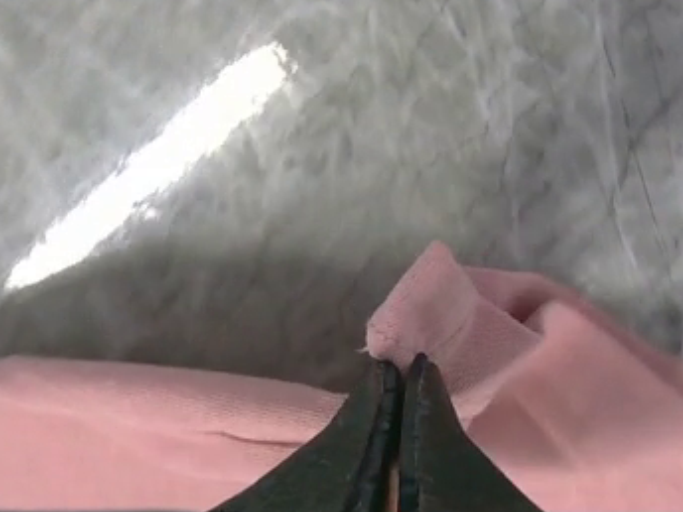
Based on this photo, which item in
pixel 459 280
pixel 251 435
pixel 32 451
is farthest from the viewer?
pixel 32 451

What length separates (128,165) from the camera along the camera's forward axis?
18.6cm

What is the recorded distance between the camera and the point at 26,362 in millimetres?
212

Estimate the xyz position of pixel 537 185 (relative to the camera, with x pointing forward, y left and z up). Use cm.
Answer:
(17.1, -4.4, 1.6)

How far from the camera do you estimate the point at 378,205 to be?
17.9 centimetres

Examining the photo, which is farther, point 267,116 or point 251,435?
point 251,435

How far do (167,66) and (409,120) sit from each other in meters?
0.054

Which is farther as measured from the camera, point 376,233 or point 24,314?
point 24,314

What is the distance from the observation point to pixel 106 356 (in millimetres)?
208

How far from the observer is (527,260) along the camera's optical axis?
179 mm

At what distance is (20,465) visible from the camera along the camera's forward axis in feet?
0.727

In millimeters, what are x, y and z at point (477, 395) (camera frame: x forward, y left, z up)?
(174, -31, -32)

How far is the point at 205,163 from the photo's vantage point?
0.182 metres

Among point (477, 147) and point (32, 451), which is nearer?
point (477, 147)

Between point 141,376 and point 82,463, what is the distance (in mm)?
36

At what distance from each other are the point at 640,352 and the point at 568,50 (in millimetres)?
74

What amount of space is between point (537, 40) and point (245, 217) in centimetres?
7.7

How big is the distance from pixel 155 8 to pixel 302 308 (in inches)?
2.93

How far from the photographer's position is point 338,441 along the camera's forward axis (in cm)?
10.1

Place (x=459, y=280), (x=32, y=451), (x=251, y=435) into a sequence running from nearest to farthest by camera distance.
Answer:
1. (x=459, y=280)
2. (x=251, y=435)
3. (x=32, y=451)

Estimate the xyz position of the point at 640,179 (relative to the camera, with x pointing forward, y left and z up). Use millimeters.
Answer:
(167, -66, 17)

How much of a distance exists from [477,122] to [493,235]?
27 millimetres

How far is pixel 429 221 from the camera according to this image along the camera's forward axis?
0.179 metres
